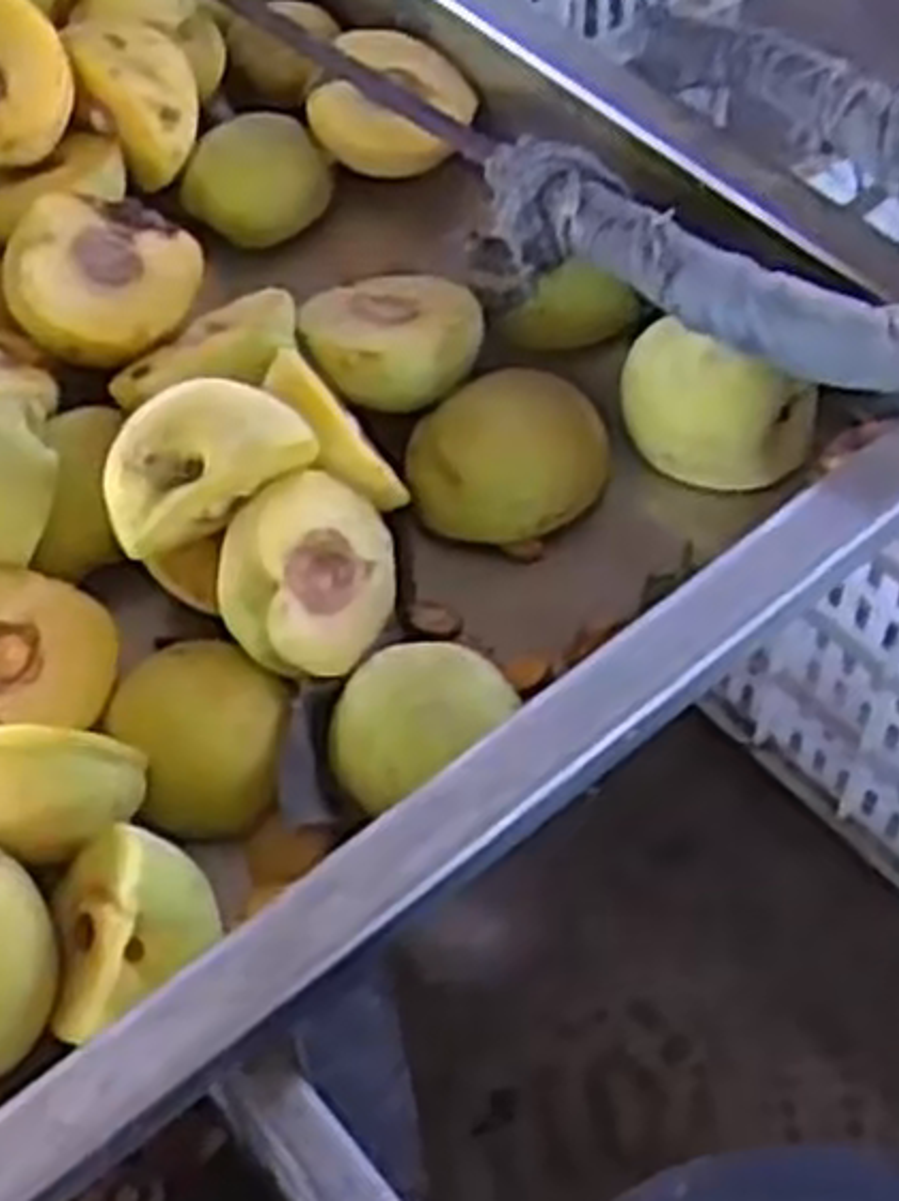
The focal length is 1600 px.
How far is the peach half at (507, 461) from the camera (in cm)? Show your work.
Endpoints: (403, 460), (610, 460)
True size ~ 6.4 cm
Size in pixels = 610 - 403 = 207 px
Distance = focal length * true size / size in pixels = 1600 * 6.4 / 207 = 49.5 cm
